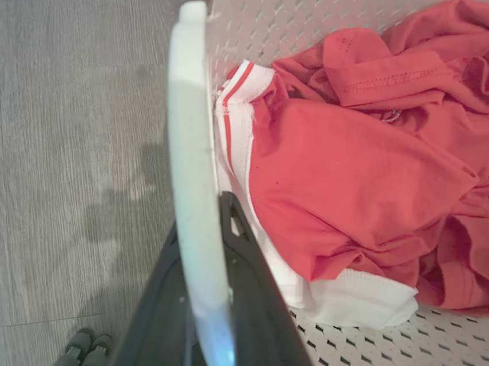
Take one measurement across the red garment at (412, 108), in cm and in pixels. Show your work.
Real size ~ 17.5 cm
Edges: (379, 274), (434, 6)
Apparent size = sqrt((434 - 379)**2 + (274 - 6)**2) = 274 px
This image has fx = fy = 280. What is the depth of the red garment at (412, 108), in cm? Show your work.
Distance from the camera = focal length * real size / apparent size = 280 * 17.5 / 274 = 17.9 cm
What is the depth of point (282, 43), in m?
0.174
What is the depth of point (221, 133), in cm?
16.4
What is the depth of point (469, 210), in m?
0.193
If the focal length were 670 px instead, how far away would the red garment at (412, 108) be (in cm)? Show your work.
Distance from the camera = focal length * real size / apparent size = 670 * 17.5 / 274 = 42.8 cm
